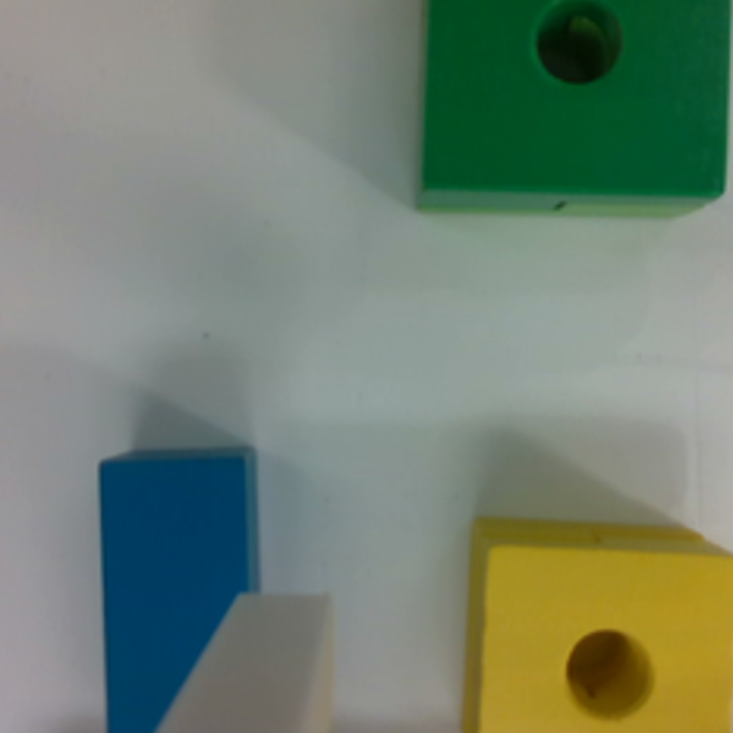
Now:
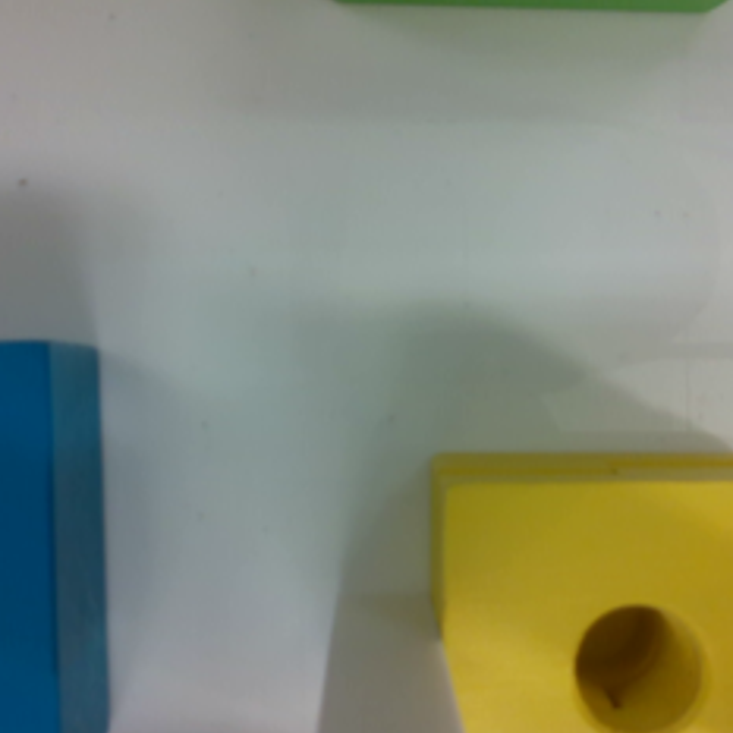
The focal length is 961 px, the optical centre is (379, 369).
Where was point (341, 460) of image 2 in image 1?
[415, 527]
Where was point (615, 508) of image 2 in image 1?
[598, 569]
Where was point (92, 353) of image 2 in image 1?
[254, 453]
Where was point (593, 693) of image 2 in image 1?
[577, 687]
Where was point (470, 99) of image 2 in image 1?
[506, 285]
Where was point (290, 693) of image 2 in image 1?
[378, 684]
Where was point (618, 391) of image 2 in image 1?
[603, 483]
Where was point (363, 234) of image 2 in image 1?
[433, 374]
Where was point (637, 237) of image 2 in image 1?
[618, 379]
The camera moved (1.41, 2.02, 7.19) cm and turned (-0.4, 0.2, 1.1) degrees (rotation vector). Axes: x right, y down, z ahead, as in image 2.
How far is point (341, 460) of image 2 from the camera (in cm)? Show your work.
Same point in image 1: (415, 527)
Lens distortion: small
With the camera's turn undone = (415, 527) rotated by (0.4, -0.2, -1.1) degrees = (415, 519)
Disparity in x = 415 - 341 = 74 px
Pixels from centre = 415 - 379 = 36 px
Depth = (focal length × move right - pixels from centre × move ahead) / disparity = (961 × 1.41 - 36 × 7.19) / 74 = (1355.01 - 258.84) / 74 = 1096.17 / 74 = 14.8 cm
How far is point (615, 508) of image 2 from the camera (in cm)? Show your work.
Same point in image 1: (598, 569)
Lens distortion: small
With the camera's turn undone = (598, 569) rotated by (0.4, -0.2, -1.1) degrees = (598, 558)
Disparity in y = 558 - 508 = 50 px
Pixels from centre = 558 - 369 = 189 px
Depth = (focal length × move down - pixels from centre × move ahead) / disparity = (961 × 2.02 - 189 × 7.19) / 50 = (1941.22 - 1358.91) / 50 = 582.31 / 50 = 11.6 cm
